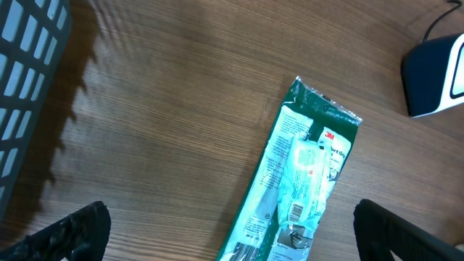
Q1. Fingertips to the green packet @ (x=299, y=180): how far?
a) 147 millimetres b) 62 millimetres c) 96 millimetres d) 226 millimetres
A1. d

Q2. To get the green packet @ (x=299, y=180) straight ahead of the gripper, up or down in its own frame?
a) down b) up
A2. a

